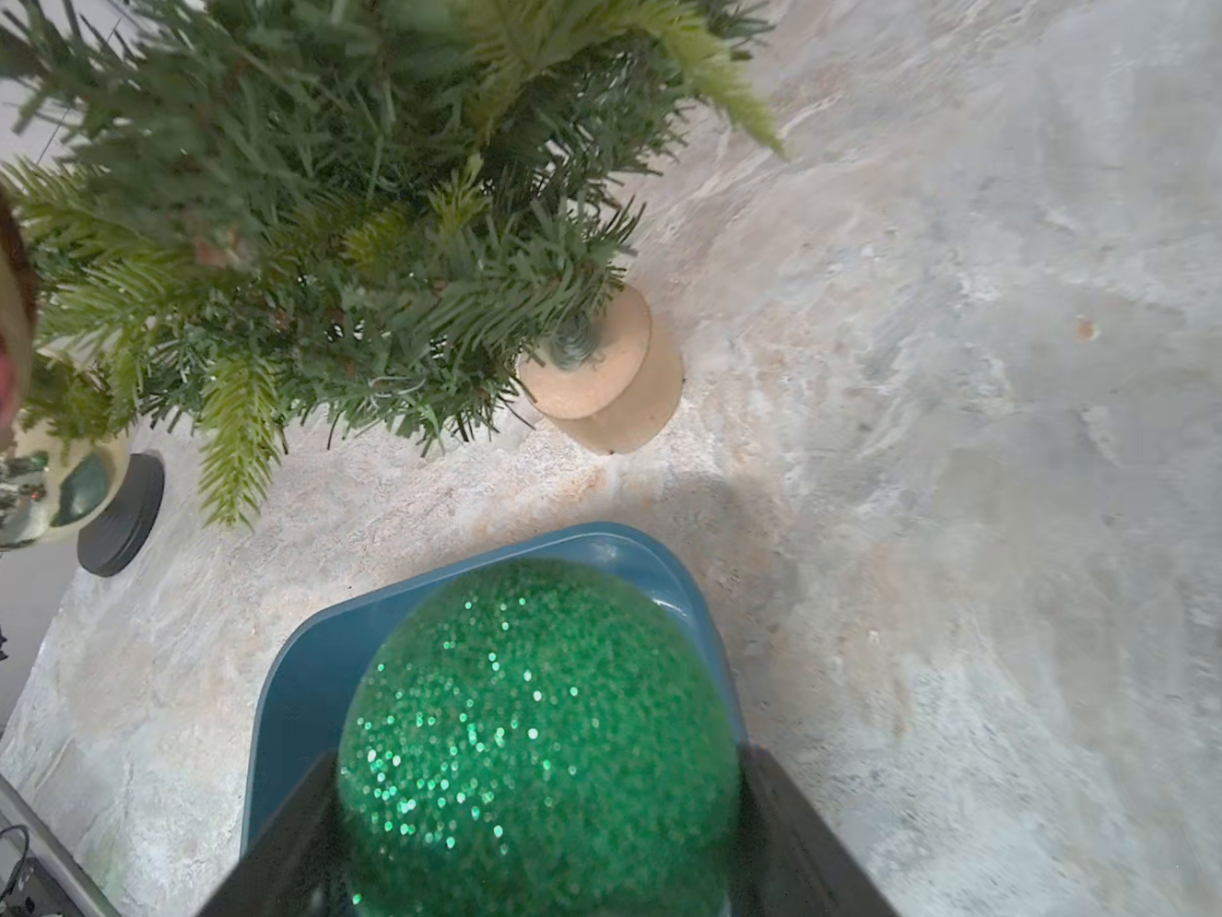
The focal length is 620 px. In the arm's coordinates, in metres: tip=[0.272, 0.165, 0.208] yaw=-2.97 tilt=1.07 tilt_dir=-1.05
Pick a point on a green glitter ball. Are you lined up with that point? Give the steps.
Green glitter ball: at (539, 747)
Going straight down, the gripper lands at: (539, 776)
Offset right in the picture ≈ 0.011 m
Offset up in the picture ≈ 0.003 m
Picture right, in the arm's axes = (cos(yaw), sin(yaw)) = (cos(-2.97), sin(-2.97)) = (-0.985, -0.171)
Picture up, in the arm's axes = (-sin(yaw), cos(yaw)) = (0.171, -0.985)
Move = offset right × picture right + offset up × picture up = 0.011 × (-0.985, -0.171) + 0.003 × (0.171, -0.985) = (-0.010, -0.005) m
Goal = tip + move = (0.272, 0.165) + (-0.010, -0.005) = (0.262, 0.160) m
Length of the move = √((-0.010)² + (-0.005)²) = 0.011 m
Lined up (within 0.02 m)? 0.011 < 0.02, so yes
